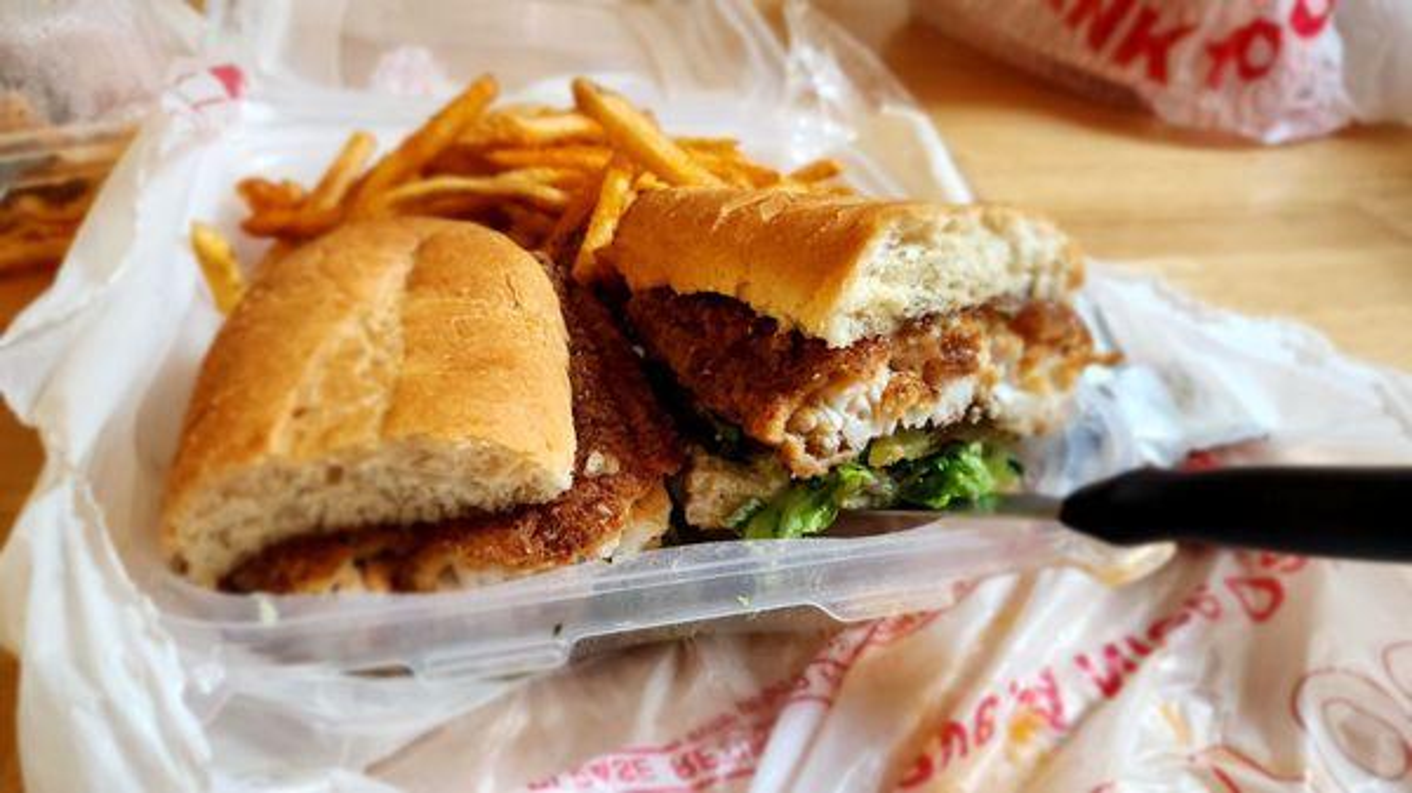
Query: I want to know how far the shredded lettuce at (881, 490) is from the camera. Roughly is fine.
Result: 36 cm
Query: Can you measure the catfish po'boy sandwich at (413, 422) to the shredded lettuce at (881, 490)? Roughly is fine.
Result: 12 cm
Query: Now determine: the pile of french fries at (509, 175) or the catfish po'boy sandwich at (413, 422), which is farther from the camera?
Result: the pile of french fries
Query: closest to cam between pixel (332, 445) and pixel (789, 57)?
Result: pixel (332, 445)
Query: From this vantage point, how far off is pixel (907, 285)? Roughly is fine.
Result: 34 cm
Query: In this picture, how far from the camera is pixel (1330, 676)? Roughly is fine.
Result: 35 cm
